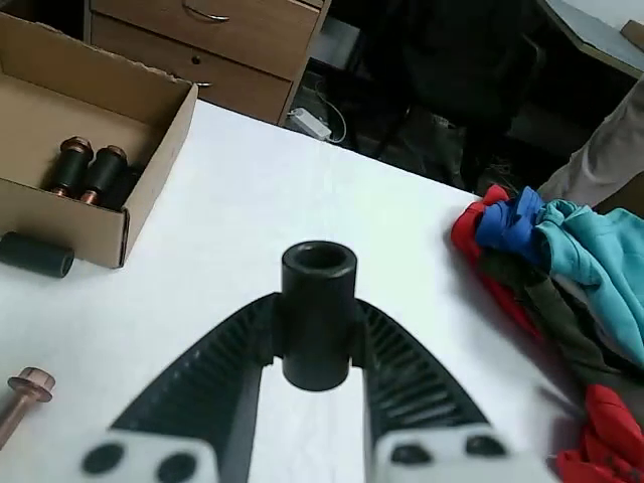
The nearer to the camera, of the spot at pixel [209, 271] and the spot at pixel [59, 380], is the spot at pixel [59, 380].
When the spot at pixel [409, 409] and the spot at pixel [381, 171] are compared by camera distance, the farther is the spot at pixel [381, 171].
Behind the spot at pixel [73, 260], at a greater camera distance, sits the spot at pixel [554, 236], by 2.7 inches.
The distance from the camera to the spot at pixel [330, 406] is 10.7 inches.
